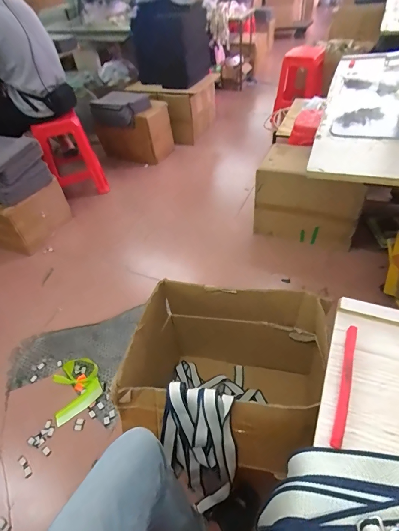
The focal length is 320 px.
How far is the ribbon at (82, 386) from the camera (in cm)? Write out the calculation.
Edges: (71, 359), (71, 420)
True span ≈ 24.8 cm
Apparent span = 420 - 359 = 61 px
Depth = focal length · true span / apparent span = 320 · 24.8 / 61 = 130.1 cm
